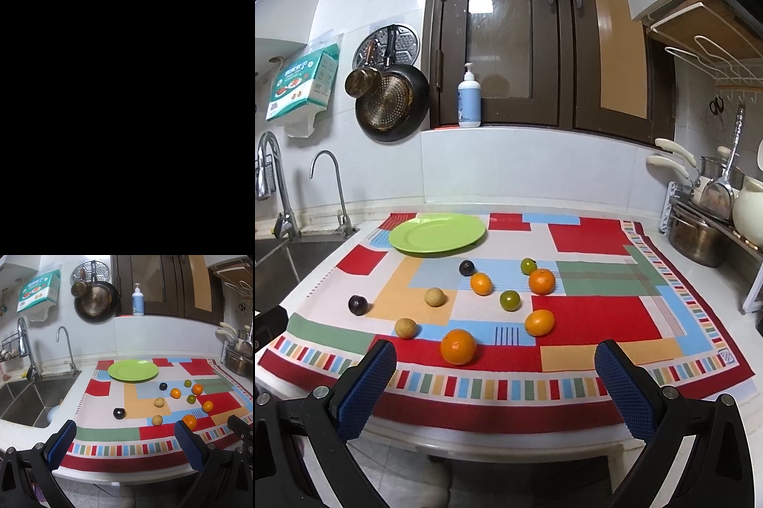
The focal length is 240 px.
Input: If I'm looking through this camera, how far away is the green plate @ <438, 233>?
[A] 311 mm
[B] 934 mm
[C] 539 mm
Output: C
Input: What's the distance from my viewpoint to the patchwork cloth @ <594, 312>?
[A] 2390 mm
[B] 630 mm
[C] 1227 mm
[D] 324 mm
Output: D
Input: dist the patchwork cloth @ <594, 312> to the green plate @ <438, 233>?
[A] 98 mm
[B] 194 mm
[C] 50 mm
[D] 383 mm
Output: D
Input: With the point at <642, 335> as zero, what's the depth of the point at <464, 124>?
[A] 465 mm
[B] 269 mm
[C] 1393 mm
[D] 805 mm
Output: B
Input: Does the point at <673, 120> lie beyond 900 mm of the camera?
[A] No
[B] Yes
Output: A
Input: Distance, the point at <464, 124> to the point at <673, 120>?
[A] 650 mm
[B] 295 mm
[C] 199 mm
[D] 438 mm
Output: A
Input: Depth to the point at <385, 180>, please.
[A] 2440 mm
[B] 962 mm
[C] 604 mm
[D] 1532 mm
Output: C
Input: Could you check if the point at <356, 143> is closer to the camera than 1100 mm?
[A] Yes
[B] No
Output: A
